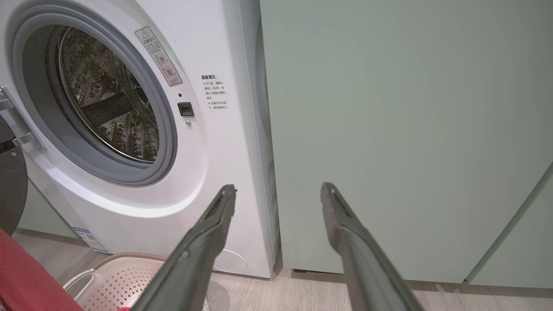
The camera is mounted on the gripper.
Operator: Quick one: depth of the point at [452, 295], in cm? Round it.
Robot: about 51 cm
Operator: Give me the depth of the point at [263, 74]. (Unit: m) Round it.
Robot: about 0.29 m
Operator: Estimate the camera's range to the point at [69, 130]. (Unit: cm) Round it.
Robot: about 46 cm
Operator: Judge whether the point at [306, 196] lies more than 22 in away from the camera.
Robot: nope
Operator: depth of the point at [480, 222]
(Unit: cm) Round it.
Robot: about 35 cm
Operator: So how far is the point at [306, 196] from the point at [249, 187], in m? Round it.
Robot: about 0.10 m
